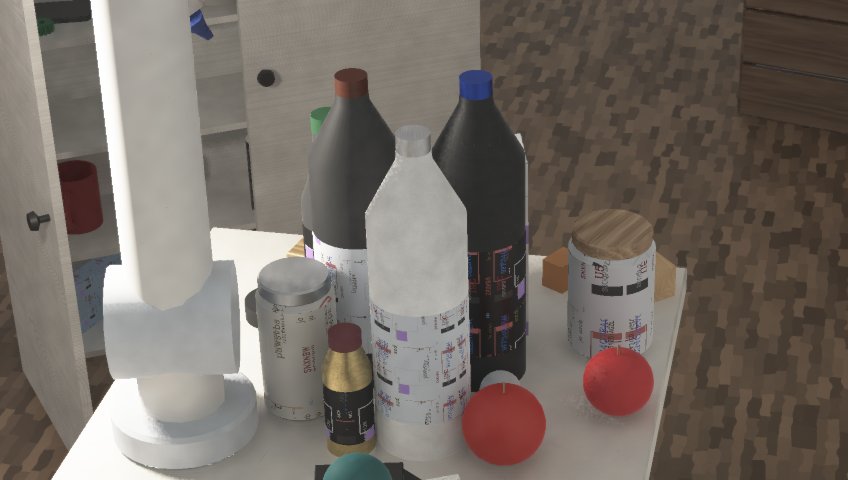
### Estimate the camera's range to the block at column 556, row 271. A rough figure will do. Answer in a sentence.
It's about 6 ft away.

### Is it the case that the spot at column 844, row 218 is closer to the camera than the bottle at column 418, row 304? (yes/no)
No

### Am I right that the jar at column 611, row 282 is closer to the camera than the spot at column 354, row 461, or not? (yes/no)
No

